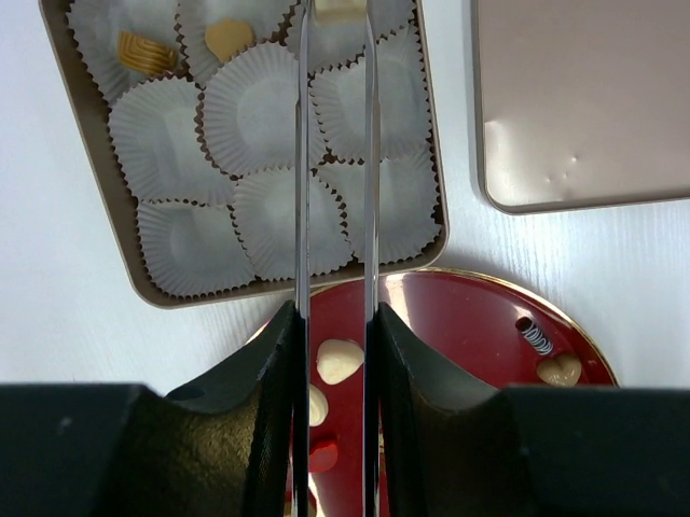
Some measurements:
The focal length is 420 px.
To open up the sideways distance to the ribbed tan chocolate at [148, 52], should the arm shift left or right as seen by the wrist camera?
Right
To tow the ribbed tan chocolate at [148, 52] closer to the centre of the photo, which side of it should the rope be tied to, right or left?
Right
